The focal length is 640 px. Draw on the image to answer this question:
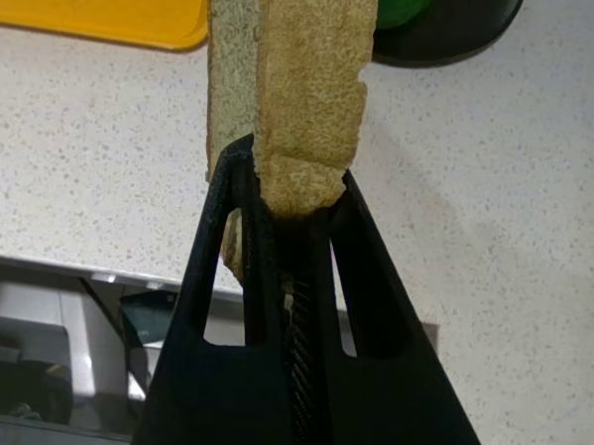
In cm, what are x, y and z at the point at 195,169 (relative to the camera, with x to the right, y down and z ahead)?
(-7.5, -3.9, 46.2)

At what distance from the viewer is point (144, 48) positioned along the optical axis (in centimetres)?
48.0

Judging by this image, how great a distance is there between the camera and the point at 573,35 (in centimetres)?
54.9

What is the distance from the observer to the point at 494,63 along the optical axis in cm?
53.0

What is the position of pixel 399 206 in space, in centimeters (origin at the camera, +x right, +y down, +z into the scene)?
(7.4, -1.2, 48.4)

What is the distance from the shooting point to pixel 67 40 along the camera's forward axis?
47.2 cm

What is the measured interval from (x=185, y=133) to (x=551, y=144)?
0.283 meters

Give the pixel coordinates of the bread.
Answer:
[292,21]

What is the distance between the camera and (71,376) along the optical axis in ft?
3.248

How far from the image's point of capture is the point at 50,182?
44.2cm

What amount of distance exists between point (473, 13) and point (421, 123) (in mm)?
105

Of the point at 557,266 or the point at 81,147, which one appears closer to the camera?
the point at 81,147

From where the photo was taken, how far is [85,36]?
467 mm

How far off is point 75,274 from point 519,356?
1.037 feet

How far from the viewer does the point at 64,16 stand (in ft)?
1.555

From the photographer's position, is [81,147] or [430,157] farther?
[430,157]

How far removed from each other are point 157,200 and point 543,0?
0.365m

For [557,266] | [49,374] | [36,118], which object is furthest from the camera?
[49,374]
